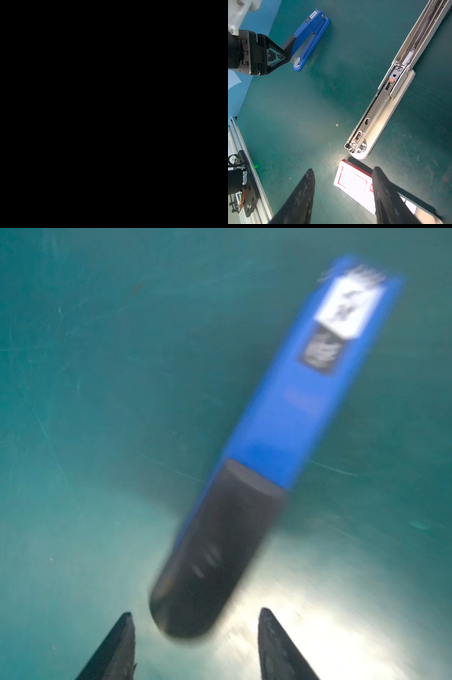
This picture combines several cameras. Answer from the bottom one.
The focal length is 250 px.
- how far to strafe and how far to raise or lower to aim at the blue-and-black stapler located at (287, 404)
No need to be exact.
- 4 centimetres right, 6 centimetres up.
- Would moving the gripper 7.7 centimetres in its pointing direction leave it still before the blue-and-black stapler located at (287, 404)?
- No.
